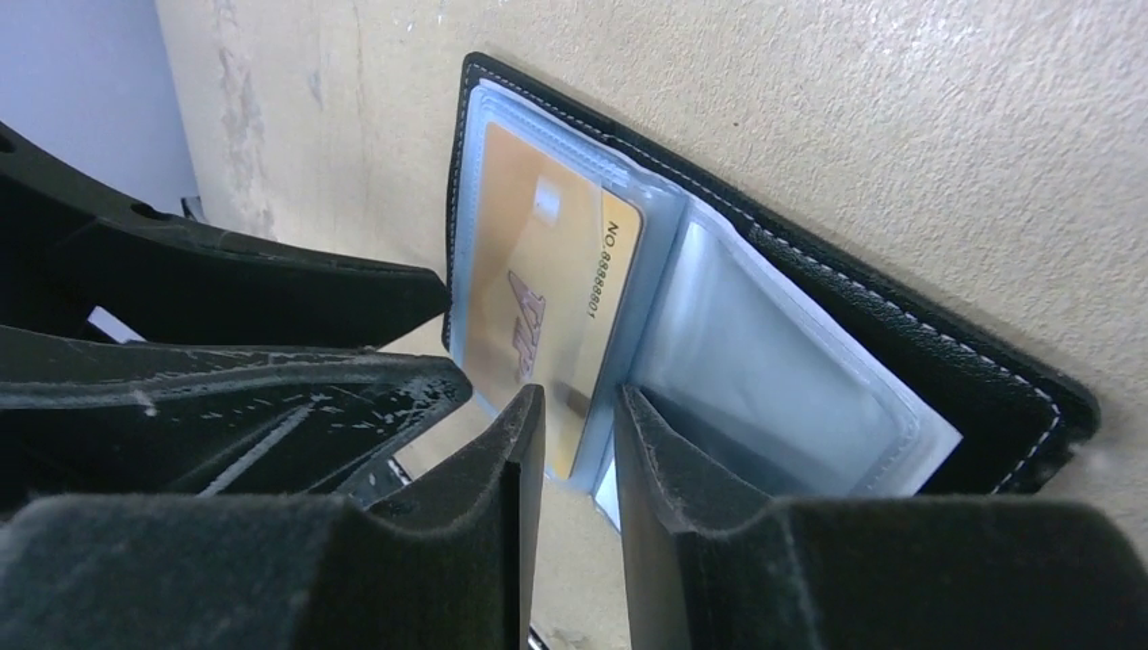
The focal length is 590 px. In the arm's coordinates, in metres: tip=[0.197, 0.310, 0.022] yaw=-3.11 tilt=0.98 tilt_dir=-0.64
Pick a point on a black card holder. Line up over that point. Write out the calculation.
Black card holder: at (1022, 412)
Where the gripper would land: (578, 394)
Error right in the picture: about 0.089 m
Error up in the picture: about 0.026 m, ignoring height (the point only appears below the landing spot because of the viewpoint)
Picture right, in the arm's axes = (cos(yaw), sin(yaw)) = (cos(-3.11), sin(-3.11)) = (-1.000, -0.032)
Picture up, in the arm's axes = (-sin(yaw), cos(yaw)) = (0.032, -1.000)
Move = error right * picture right + error up * picture up = 0.089 * (-1.000, -0.032) + 0.026 * (0.032, -1.000) = (-0.088, -0.029) m
Goal = tip + move = (0.197, 0.310) + (-0.088, -0.029) = (0.109, 0.281) m
Distance to move = sqrt((-0.088)^2 + (-0.029)^2) = 0.093 m
Lined up to begin with (within 0.02 m)? 0.093 >= 0.02, so no
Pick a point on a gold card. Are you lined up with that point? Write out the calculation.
Gold card: at (555, 230)
Where the gripper would land: (578, 394)
Error right in the picture: about -0.005 m
Error up in the picture: about 0.041 m
Picture right, in the arm's axes = (cos(yaw), sin(yaw)) = (cos(-3.11), sin(-3.11)) = (-1.000, -0.032)
Picture up, in the arm's axes = (-sin(yaw), cos(yaw)) = (0.032, -1.000)
Move = error right * picture right + error up * picture up = -0.005 * (-1.000, -0.032) + 0.041 * (0.032, -1.000) = (0.006, -0.041) m
Goal = tip + move = (0.197, 0.310) + (0.006, -0.041) = (0.203, 0.269) m
Distance to move = sqrt(0.006^2 + (-0.041)^2) = 0.041 m
Lined up (within 0.02 m)? 0.041 >= 0.02, so no
